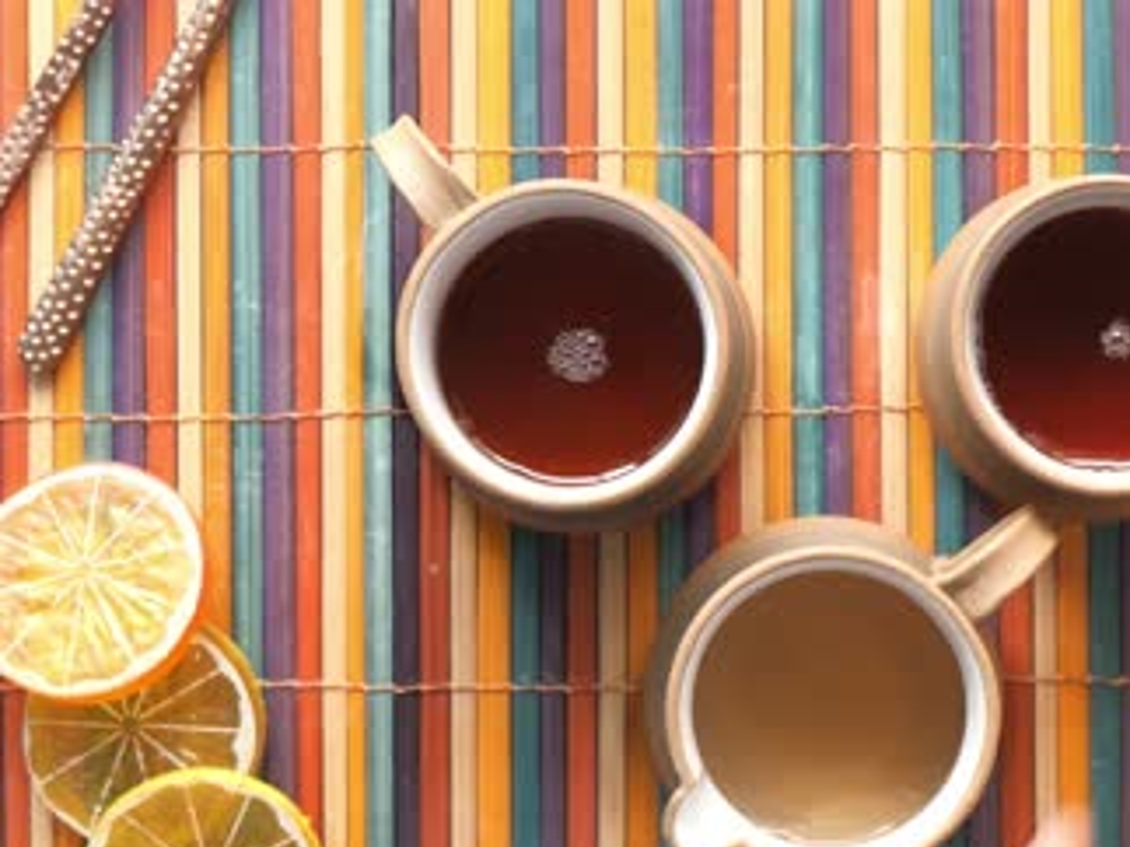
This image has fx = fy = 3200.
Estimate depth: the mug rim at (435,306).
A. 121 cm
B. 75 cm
B.

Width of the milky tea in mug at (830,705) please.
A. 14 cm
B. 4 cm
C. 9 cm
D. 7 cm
D.

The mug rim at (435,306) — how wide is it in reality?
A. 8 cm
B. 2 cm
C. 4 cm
A.

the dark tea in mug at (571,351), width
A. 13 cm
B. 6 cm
B.

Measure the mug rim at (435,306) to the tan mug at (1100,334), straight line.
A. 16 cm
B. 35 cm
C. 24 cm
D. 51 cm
A.

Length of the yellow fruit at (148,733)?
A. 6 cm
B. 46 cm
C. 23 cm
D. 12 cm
A.

